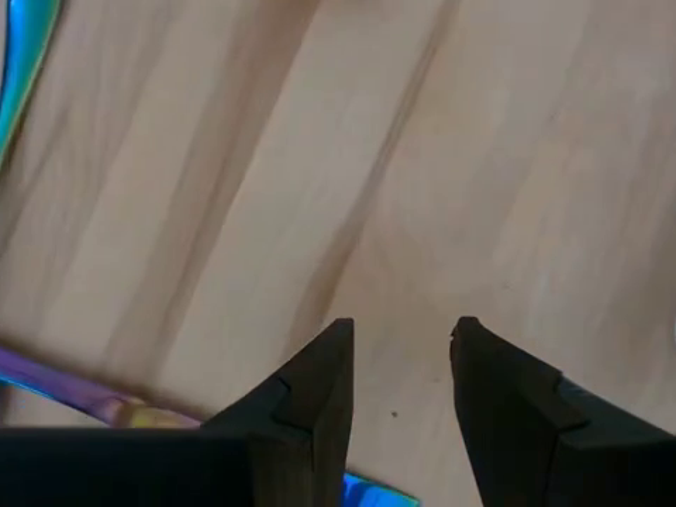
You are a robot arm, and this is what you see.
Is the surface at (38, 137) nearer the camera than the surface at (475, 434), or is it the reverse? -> Should be the surface at (475, 434).
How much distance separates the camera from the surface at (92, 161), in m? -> Somewhere near 0.172 metres.
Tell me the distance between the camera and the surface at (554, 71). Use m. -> Around 0.164 metres.
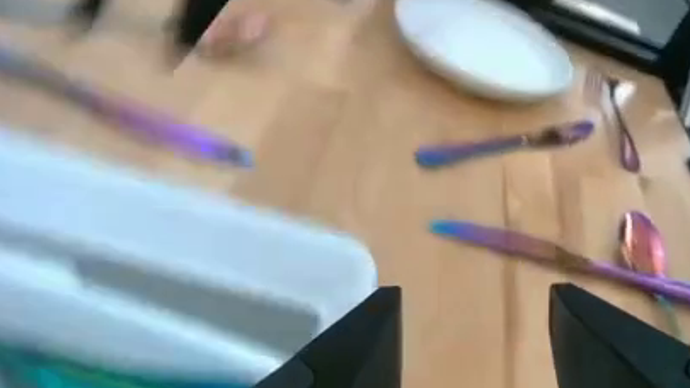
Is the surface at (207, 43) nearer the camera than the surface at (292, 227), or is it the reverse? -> Should be the surface at (292, 227).
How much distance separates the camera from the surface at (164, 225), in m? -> Somewhere near 0.307 metres.
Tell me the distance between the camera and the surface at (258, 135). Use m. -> Around 0.407 metres.
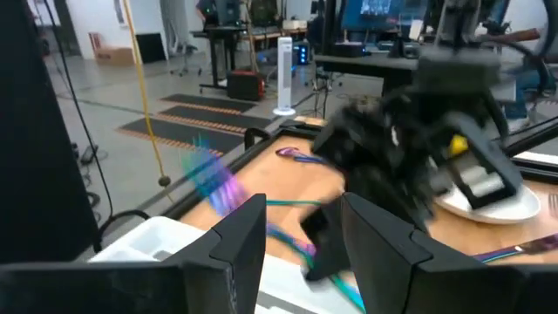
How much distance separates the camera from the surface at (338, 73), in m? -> Somewhere near 1.285 metres.
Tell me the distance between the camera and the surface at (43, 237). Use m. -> Around 1.339 metres.
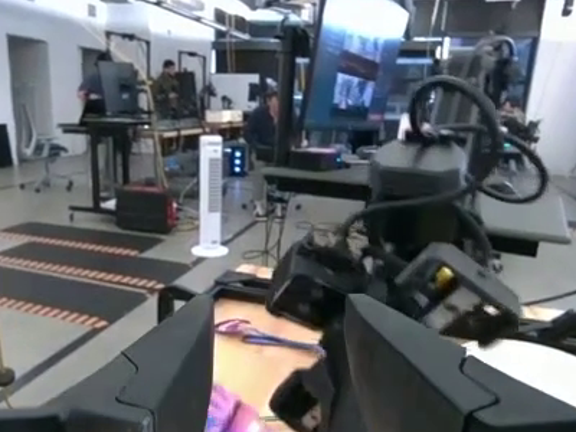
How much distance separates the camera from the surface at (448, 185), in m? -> Somewhere near 0.307 metres.
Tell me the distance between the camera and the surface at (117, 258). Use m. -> Around 3.426 metres.
